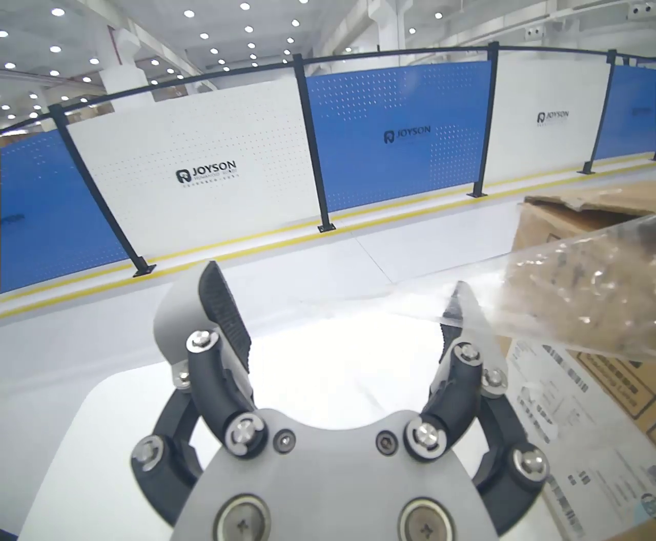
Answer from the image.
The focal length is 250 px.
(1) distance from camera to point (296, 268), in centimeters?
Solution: about 163.0 cm
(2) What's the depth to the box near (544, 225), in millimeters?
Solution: about 118 mm
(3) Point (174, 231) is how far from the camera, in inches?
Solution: about 71.8 in
